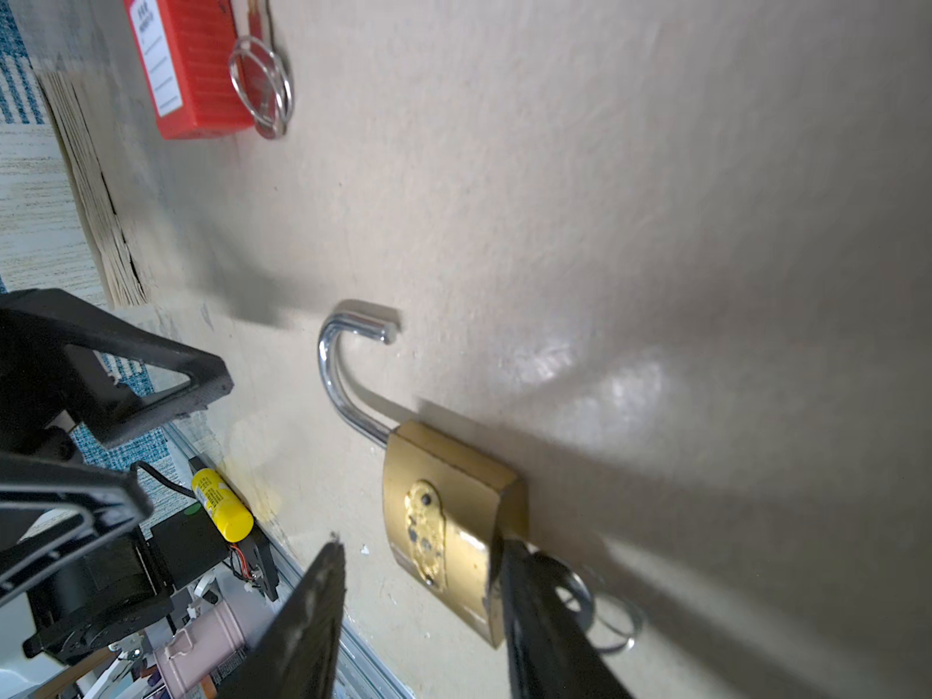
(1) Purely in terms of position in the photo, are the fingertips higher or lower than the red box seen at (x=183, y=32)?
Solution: lower
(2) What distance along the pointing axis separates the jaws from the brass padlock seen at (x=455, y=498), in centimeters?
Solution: roughly 0.9 centimeters
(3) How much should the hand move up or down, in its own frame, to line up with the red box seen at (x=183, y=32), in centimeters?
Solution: 11.2 centimeters up
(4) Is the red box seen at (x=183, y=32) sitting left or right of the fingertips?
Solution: left
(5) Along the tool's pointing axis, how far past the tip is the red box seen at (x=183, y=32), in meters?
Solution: roughly 0.079 meters
